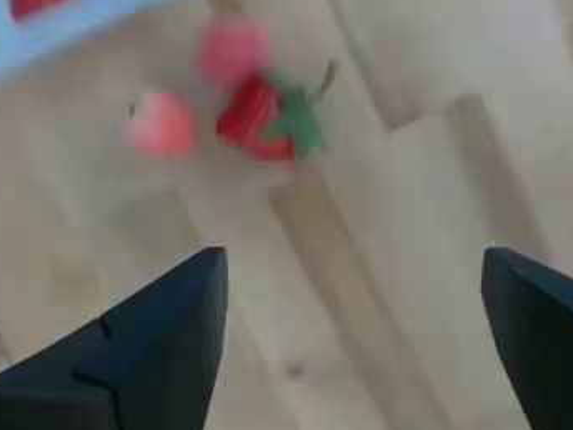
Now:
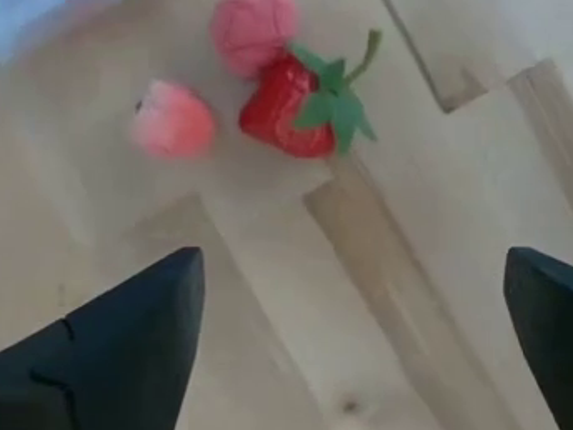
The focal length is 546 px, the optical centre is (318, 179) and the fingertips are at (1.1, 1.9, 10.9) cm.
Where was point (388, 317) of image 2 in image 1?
[331, 298]
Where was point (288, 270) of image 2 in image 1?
[250, 255]
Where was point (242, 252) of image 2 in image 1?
[210, 237]
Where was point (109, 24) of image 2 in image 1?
[110, 40]
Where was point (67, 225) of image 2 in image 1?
[61, 208]
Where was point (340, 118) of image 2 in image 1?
[300, 131]
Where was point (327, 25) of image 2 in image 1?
[294, 52]
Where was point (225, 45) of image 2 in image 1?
[207, 65]
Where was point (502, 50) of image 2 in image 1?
[439, 84]
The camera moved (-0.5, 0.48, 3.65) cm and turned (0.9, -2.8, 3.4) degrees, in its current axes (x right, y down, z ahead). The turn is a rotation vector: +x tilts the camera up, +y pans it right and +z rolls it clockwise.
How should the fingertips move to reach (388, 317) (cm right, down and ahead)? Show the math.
In image 1: (331, 298)
Lens distortion: small
With the camera's turn undone = (331, 298) rotated by (-0.9, 2.8, -3.4) degrees = (365, 306)
Shift in x = 365 - 388 = -23 px
Pixels from centre = 365 - 318 = 47 px
Depth = (focal length * move right - pixels from centre * move ahead) / shift = (546 * (-0.5) - 47 * 3.65) / (-23) = (-273 - 171.55) / (-23) = -444.55 / (-23) = 19.3 cm
Right of the camera = (x - centre x) * depth / focal length = (388 - 318) * 19.3 / 546 = 2.5 cm
Down from the camera = (y - centre y) * depth / focal length = (317 - 179) * 19.3 / 546 = 4.9 cm
From the fingertips = (right, down, depth) - fingertips = (2.5, 4.9, 19.3) - (1.1, 1.9, 10.9) = (1.4, 3.0, 8.4) cm
Between the fingers? no
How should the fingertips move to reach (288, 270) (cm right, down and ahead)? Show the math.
In image 1: (250, 255)
Lens distortion: small
With the camera's turn undone = (250, 255) rotated by (-0.9, 2.8, -3.4) degrees = (282, 266)
Shift in x = 282 - 288 = -6 px, too small to triangulate
Estimated depth ≈ 18.9 cm
Right of the camera = (x - centre x) * depth / focal length = (288 - 318) * 18.9 / 546 = -1.0 cm
Down from the camera = (y - centre y) * depth / focal length = (270 - 179) * 18.9 / 546 = 3.1 cm
From the fingertips = (right, down, depth) - fingertips = (-1.0, 3.1, 18.9) - (1.1, 1.9, 10.9) = (-2.1, 1.2, 8.0) cm
Between the fingers? no
